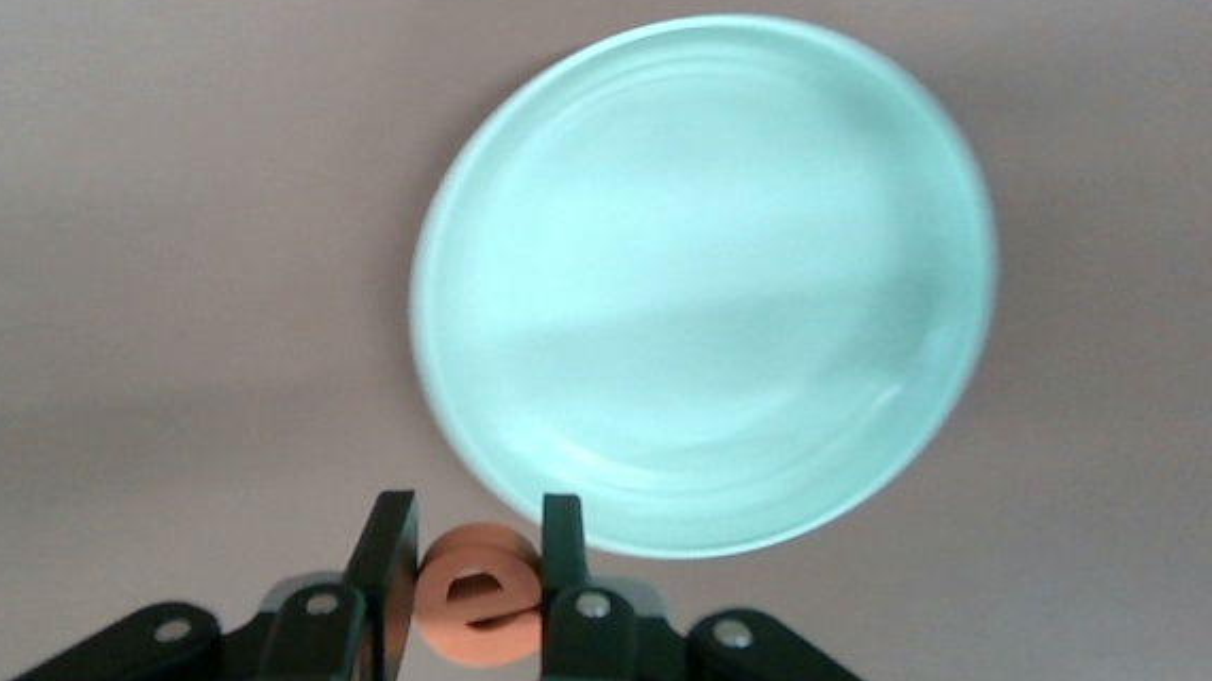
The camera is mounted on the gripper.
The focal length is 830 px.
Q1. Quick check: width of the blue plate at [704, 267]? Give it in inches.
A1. I'd put it at 7.8 inches.

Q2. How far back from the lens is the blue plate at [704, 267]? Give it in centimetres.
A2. 30.0 centimetres or so.

